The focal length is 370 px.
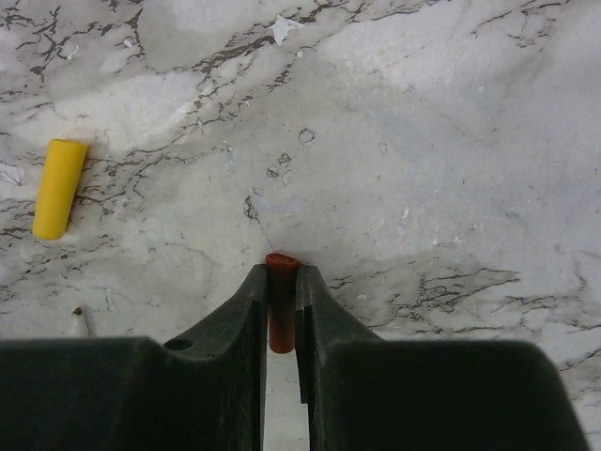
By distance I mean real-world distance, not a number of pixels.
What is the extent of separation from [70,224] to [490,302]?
0.581ft

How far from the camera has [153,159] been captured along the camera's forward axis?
0.143m

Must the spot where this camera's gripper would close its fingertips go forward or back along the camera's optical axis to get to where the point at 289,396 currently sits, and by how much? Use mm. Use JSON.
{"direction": "forward", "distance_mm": 21}

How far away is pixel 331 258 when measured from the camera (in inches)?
5.91

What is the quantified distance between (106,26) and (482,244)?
16.2 cm

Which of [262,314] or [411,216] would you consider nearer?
[262,314]

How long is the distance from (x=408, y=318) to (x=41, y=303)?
0.162 m

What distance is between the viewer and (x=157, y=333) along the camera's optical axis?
16.5 cm

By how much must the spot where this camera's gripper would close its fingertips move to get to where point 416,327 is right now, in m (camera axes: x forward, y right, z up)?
(0.007, 0.055, -0.024)

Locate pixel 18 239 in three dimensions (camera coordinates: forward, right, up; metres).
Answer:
(0.156, -0.121, -0.005)

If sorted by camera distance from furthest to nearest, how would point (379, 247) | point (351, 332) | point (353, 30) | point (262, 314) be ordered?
point (379, 247), point (353, 30), point (262, 314), point (351, 332)

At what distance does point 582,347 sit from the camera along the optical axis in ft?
0.507

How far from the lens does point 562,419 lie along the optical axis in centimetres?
3.0

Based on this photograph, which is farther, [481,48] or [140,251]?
[140,251]

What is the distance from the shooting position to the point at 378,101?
133 mm

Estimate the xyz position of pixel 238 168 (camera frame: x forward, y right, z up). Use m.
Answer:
(0.142, -0.024, 0.023)

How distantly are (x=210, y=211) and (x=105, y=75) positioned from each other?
6.3cm

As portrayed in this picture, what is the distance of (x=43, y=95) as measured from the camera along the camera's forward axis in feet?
0.455

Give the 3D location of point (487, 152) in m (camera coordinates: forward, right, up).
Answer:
(0.135, 0.068, 0.027)

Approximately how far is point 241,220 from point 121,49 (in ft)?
0.249

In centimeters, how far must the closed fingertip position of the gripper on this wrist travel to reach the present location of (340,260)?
2.3

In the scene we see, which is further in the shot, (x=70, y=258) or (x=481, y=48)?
(x=70, y=258)

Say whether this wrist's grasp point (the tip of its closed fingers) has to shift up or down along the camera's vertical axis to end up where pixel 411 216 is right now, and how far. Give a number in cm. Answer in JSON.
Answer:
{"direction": "up", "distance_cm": 2.2}

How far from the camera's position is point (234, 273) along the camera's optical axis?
15.5 centimetres

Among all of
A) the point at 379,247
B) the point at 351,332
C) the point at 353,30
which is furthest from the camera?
the point at 379,247

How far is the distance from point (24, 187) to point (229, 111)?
92 mm

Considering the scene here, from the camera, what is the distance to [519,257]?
14.5cm
